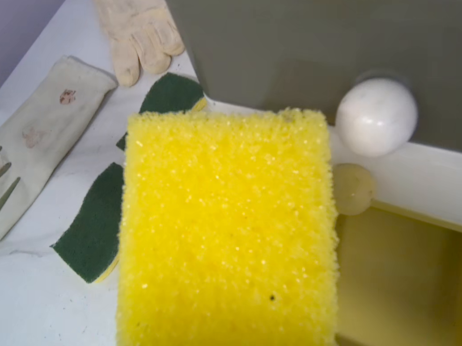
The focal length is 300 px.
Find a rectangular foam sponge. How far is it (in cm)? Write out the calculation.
Pixel: (225, 258)
Opposite edges: (118, 288), (336, 288)
Size in the image = 336 - 118 = 218 px
Real size: about 6.4 cm
Distance = focal length * real size / size in the image = 300 * 6.4 / 218 = 8.8 cm
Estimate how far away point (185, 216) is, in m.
0.095
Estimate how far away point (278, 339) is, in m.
0.082
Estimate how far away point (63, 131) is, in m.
0.402
